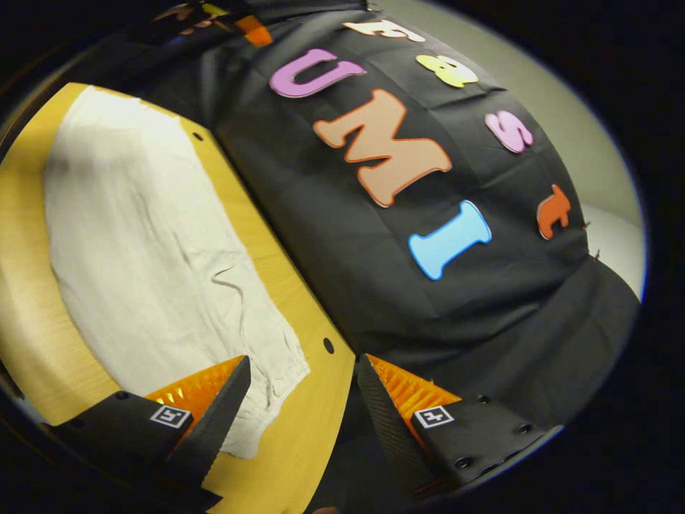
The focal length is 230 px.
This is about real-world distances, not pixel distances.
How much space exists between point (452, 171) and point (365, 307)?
1.832 feet

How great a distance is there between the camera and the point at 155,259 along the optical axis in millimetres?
226

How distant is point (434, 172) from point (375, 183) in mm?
191

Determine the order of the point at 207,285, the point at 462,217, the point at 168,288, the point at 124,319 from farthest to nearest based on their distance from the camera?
the point at 462,217
the point at 207,285
the point at 168,288
the point at 124,319

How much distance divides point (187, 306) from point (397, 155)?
67.9cm

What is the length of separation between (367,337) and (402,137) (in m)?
0.74

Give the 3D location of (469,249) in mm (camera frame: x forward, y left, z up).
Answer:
(656, -411, 29)

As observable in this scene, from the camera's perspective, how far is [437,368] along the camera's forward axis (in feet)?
2.49

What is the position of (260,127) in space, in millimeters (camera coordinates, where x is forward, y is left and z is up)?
(648, 265, 525)

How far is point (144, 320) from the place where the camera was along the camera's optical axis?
169 millimetres

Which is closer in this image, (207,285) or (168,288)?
(168,288)

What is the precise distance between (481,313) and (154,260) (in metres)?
0.91

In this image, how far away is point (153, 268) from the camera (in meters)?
0.22

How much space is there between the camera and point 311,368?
1.455 feet

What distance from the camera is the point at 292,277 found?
0.69 meters

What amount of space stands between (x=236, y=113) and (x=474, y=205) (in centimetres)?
90.7

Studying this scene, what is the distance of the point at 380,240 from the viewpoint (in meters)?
0.67

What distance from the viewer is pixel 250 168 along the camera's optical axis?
2.337ft

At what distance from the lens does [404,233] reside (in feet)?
2.16

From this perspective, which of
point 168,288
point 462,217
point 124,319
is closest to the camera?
point 124,319

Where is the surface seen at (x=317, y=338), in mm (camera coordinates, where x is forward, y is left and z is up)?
(581, 61, -249)

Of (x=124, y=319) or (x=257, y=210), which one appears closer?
(x=124, y=319)

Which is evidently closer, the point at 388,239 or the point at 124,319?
the point at 124,319
